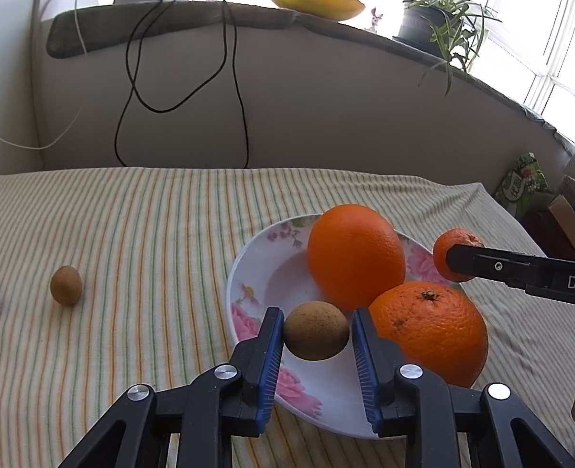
Report the depth value at point (348, 420). [centimeters] Tell me briefly. Measured from the camera, point (348, 420) is 12.1 centimeters away.
Give a pixel on the floral plate, and its distance along the optical axis in centimeters. (271, 275), 20.1 centimeters
